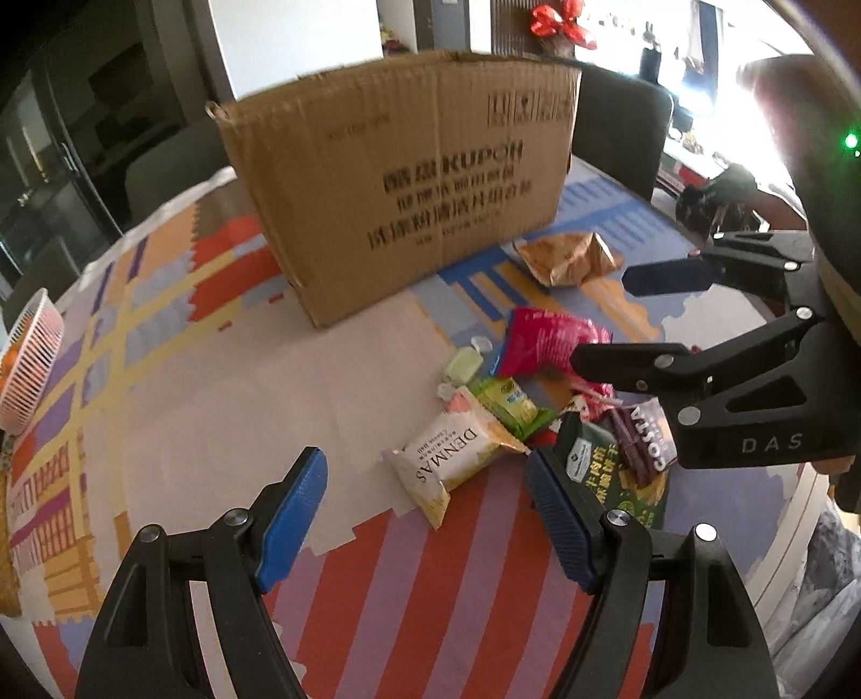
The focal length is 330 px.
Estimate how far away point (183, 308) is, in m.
0.253
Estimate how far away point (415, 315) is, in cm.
22.4
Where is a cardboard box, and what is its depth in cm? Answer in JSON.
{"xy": [381, 173], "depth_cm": 15.1}
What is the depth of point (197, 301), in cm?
25.6
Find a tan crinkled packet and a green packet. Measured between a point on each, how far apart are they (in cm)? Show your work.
Tan crinkled packet: pixel (464, 435), depth: about 15.3 cm
Green packet: pixel (509, 404), depth: about 17.2 cm
Difference across the image: about 2.9 cm
Depth difference = 17.2 - 15.3 = 1.9 cm
Distance = sqrt(difference across the image^2 + depth difference^2) = sqrt(2.9^2 + 1.9^2) = 3.5 cm
